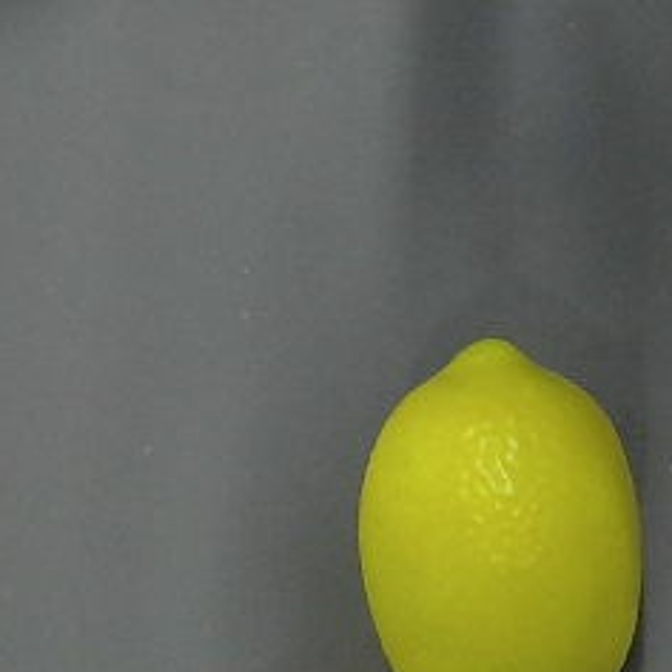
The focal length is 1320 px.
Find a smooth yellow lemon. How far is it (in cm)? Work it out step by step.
Location: (502, 550)
Endpoints: (368, 466), (634, 632)
Size in pixels = √((634 − 368)² + (632 − 466)²) = 314 px
Actual size ≈ 7.0 cm
Distance from the camera = focal length × actual size ÷ size in pixels = 1320 × 7.0 ÷ 314 = 29.4 cm
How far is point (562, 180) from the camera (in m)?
0.352
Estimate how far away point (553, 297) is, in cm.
34.7
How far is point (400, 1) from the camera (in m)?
0.365
